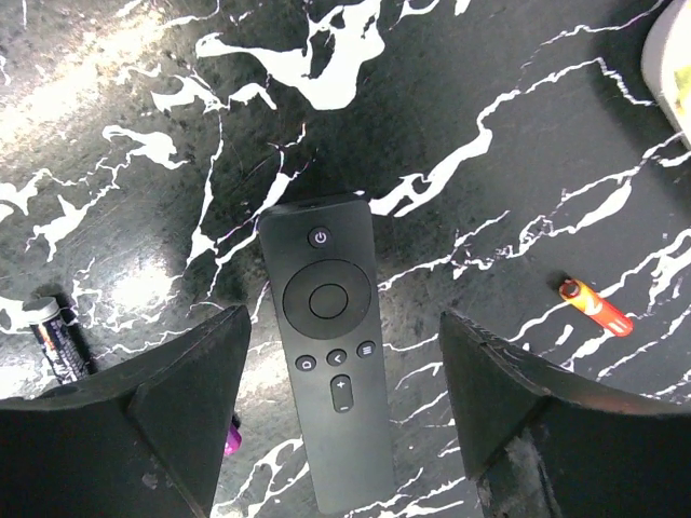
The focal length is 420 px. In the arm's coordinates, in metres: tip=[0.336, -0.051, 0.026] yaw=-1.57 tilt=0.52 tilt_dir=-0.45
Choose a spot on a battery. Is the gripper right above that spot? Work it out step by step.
Battery: pixel (41, 312)
Spot straight below the gripper: (339, 312)
Offset right in the picture ≈ -0.096 m
Offset up in the picture ≈ 0.009 m
Picture right, in the arm's axes = (cos(yaw), sin(yaw)) = (cos(-1.57), sin(-1.57)) = (0.001, -1.000)
Picture up, in the arm's axes = (-sin(yaw), cos(yaw)) = (1.000, 0.001)
Move = offset right × picture right + offset up × picture up = -0.096 × (0.001, -1.000) + 0.009 × (1.000, 0.001) = (0.009, 0.096) m
Target = tip + move = (0.336, -0.051) + (0.009, 0.096) = (0.345, 0.045) m
Length of the move = √(0.009² + 0.096²) = 0.096 m
Lined up (within 0.02 m)? 0.096 ≥ 0.02, so no
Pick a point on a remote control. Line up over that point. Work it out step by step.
Remote control: pixel (317, 242)
Spot straight below the gripper: (339, 312)
Offset right in the picture ≈ -0.008 m
Offset up in the picture ≈ 0.028 m
Picture right, in the arm's axes = (cos(yaw), sin(yaw)) = (cos(-1.57), sin(-1.57)) = (0.001, -1.000)
Picture up, in the arm's axes = (-sin(yaw), cos(yaw)) = (1.000, 0.001)
Move = offset right × picture right + offset up × picture up = -0.008 × (0.001, -1.000) + 0.028 × (1.000, 0.001) = (0.028, 0.008) m
Target = tip + move = (0.336, -0.051) + (0.028, 0.008) = (0.364, -0.043) m
Length of the move = √(0.028² + 0.008²) = 0.029 m
Lined up before the move (within 0.02 m)? 0.029 ≥ 0.02, so no
